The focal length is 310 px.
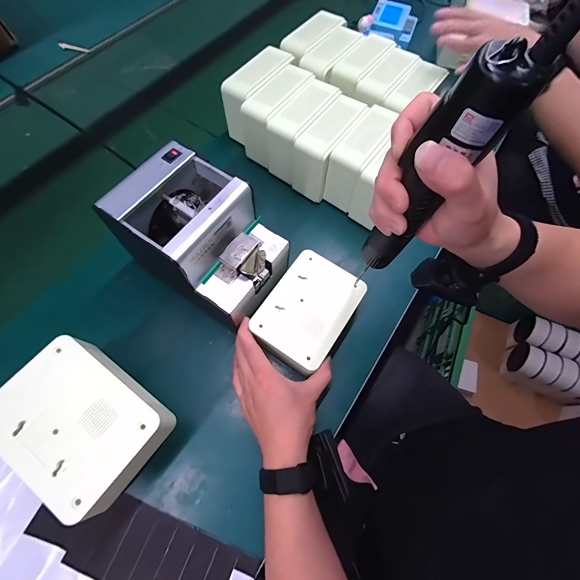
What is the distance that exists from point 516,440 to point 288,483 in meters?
0.38

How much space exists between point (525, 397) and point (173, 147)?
3.701 ft

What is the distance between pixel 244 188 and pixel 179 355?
23.0 cm

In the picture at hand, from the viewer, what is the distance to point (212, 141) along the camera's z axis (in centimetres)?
58.1

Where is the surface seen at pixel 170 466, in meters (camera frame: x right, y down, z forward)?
(-0.140, 0.206, 0.361)

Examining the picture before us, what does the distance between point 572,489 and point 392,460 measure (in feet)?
0.76

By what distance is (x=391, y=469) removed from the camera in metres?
0.49

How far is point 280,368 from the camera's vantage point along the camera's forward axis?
0.42 metres

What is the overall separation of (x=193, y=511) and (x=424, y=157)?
0.41 meters

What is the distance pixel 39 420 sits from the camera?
0.917ft

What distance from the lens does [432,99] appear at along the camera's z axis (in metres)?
0.21

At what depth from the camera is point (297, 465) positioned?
0.31 m

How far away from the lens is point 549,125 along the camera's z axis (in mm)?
521

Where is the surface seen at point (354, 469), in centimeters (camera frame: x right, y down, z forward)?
(9.8, 27.3, 47.0)

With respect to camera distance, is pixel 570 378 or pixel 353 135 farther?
pixel 570 378

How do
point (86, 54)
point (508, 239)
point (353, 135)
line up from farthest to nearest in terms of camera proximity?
point (86, 54) → point (353, 135) → point (508, 239)

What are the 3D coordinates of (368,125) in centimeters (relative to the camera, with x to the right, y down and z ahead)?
(11.6, -24.5, 46.0)

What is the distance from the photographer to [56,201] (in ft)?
1.95

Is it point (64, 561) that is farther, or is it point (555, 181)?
point (555, 181)

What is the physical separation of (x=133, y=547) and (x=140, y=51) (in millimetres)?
898

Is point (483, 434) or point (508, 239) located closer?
point (508, 239)

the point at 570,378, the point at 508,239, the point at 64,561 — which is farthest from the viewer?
the point at 570,378

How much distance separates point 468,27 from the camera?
18.62 inches
